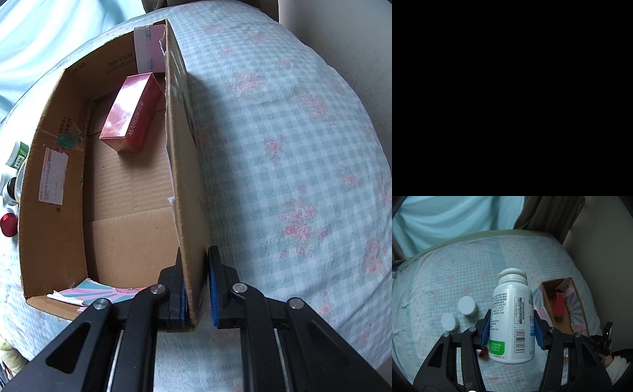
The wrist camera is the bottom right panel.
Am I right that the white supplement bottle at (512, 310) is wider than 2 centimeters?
Yep
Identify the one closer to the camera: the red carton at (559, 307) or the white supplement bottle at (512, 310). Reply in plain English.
the white supplement bottle
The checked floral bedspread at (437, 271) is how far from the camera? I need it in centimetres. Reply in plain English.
The camera is 37.2 centimeters from the checked floral bedspread at (437, 271).
